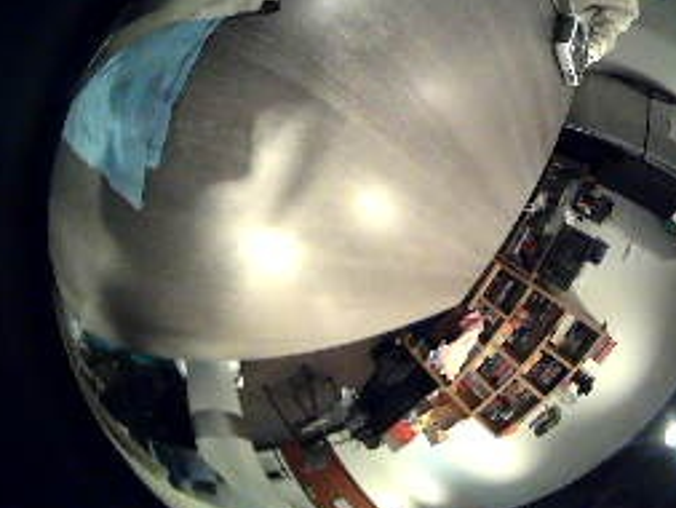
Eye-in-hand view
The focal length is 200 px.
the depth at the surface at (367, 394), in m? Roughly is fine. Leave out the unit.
2.4
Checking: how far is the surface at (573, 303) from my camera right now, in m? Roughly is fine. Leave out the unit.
0.9
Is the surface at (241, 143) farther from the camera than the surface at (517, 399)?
no
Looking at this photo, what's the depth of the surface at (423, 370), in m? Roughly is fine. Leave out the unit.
2.0
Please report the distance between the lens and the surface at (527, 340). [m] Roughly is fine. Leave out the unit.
1.2
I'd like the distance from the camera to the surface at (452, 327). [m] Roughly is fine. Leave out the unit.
1.2
